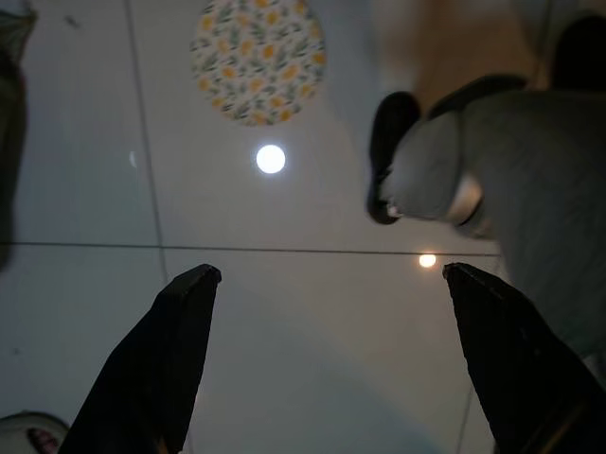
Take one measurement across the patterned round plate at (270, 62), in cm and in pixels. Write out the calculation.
Real size ≈ 19.8 cm
Edge pixels: (192, 62), (325, 62)
Size in pixels = 325 - 192 = 133 px
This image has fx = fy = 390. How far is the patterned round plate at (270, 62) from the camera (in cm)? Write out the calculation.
Distance = focal length · real size / size in pixels = 390 · 19.8 / 133 = 58.1 cm
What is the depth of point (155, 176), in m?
0.639
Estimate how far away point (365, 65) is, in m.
0.566
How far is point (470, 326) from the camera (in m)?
0.098
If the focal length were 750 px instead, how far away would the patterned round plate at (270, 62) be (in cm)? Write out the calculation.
Distance = focal length · real size / size in pixels = 750 · 19.8 / 133 = 111.7 cm
